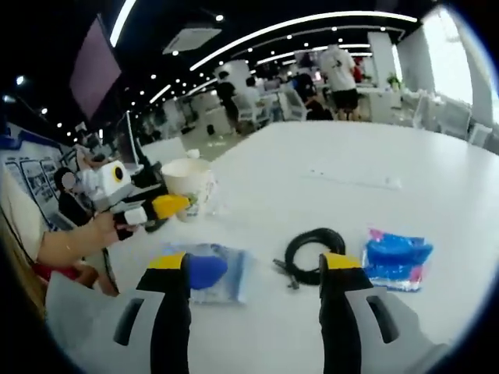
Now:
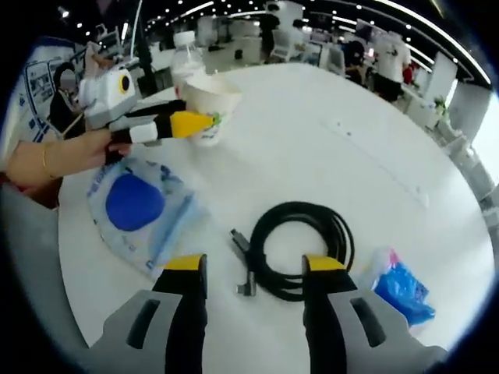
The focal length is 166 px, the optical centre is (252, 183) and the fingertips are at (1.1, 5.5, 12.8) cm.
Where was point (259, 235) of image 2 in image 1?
[289, 257]
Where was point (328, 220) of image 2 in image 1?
[326, 235]
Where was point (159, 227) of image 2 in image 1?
[229, 275]
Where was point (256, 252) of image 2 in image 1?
[291, 264]
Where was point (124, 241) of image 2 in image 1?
[207, 293]
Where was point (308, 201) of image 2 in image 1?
[311, 229]
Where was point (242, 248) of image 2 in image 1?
[283, 266]
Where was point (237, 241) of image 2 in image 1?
[278, 264]
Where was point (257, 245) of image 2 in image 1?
[290, 262]
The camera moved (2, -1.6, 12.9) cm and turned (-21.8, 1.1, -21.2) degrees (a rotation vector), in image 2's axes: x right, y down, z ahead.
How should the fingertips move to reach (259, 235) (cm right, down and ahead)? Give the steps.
In image 1: (289, 257)
Lens distortion: too large to triangulate
Estimated depth ≈ 15.5 cm
Right of the camera ≈ 0.6 cm
Down from the camera ≈ 5.0 cm
From the fingertips = (right, down, depth) − fingertips = (0.6, 5.0, 15.5) − (1.1, 5.5, 12.8) = (-0.5, -0.5, 2.7) cm
Would closing now pinch that exact spot? no
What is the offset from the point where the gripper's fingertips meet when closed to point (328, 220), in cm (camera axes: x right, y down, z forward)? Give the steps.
In image 1: (326, 235)
Lens distortion: too large to triangulate
Estimated depth ≈ 16.5 cm
Right of the camera ≈ 8.3 cm
Down from the camera ≈ 4.1 cm
From the fingertips = (right, down, depth) − fingertips = (8.3, 4.1, 16.5) − (1.1, 5.5, 12.8) = (7.2, -1.4, 3.7) cm
Would closing now pinch that exact spot? no
